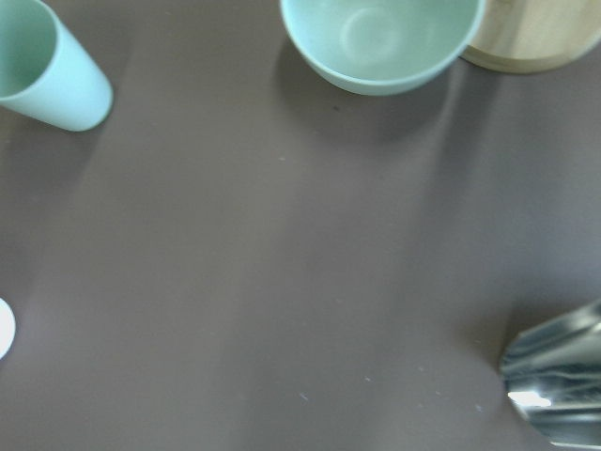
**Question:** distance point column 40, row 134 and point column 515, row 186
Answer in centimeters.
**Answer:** Just about 37.9cm.

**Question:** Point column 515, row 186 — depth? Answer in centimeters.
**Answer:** Around 31.1cm.

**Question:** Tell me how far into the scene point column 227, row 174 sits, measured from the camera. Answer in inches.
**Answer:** 13.3in, roughly.

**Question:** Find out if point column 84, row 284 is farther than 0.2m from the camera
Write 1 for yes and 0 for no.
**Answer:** 1

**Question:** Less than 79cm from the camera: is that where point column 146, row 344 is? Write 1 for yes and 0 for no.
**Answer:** 1

